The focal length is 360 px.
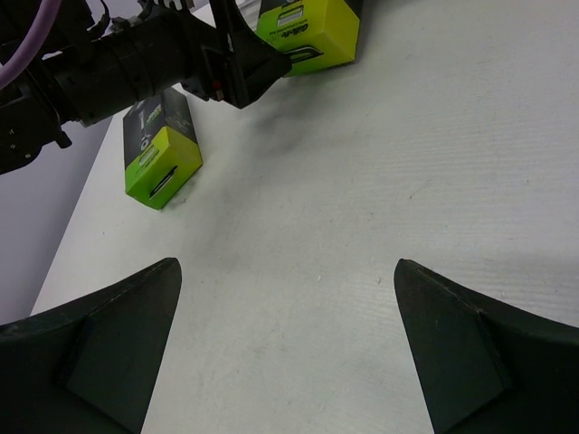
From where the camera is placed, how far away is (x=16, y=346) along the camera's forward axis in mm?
62

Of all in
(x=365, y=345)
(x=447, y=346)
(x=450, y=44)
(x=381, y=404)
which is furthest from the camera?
(x=450, y=44)

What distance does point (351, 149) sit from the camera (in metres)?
0.327

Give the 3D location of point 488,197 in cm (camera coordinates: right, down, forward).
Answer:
(13.4, -1.2, 23.7)

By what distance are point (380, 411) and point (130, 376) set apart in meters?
0.184

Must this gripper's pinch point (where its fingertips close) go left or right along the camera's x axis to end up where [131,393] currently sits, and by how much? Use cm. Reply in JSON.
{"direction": "left", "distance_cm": 4.4}

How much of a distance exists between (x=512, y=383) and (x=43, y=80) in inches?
12.81

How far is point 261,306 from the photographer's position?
0.327 m

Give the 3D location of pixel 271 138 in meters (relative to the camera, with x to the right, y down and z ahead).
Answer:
(-0.018, -0.088, 0.406)

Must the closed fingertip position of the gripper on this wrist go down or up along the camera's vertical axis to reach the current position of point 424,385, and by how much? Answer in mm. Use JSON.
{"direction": "down", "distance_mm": 37}

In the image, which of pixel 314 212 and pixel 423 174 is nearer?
pixel 423 174

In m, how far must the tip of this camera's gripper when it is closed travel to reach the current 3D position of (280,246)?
0.190

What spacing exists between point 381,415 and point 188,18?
0.328 meters

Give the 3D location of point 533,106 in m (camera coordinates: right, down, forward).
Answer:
(0.167, -0.075, 0.240)

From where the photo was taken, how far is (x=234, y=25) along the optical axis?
298 millimetres

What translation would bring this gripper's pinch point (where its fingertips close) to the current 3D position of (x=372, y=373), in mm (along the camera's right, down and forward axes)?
(61, 90, 94)

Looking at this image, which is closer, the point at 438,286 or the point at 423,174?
the point at 438,286

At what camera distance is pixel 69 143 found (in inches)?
11.45

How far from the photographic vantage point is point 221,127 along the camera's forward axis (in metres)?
0.485

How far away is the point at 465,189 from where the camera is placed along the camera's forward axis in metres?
0.248

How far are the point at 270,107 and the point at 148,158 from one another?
0.571 ft

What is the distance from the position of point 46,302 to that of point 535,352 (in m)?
0.791

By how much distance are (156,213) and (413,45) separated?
38.7 centimetres

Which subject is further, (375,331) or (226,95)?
(226,95)

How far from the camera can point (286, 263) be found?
326mm

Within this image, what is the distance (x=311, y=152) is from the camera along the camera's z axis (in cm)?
35.8

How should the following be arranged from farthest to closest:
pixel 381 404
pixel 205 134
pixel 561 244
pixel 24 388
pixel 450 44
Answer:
pixel 205 134 > pixel 450 44 > pixel 381 404 > pixel 561 244 > pixel 24 388
